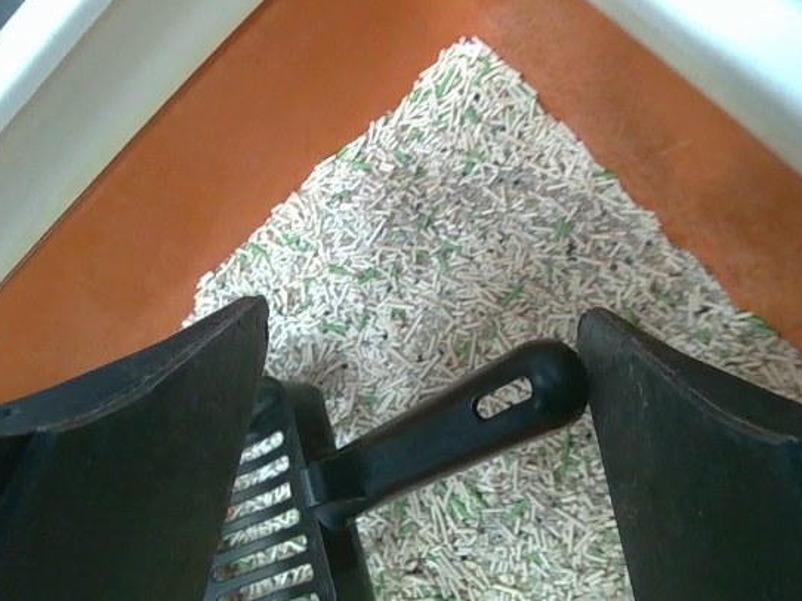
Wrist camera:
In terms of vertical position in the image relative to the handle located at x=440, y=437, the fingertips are further up.
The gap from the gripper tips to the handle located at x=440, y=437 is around 0.034 metres.
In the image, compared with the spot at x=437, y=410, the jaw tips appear higher.
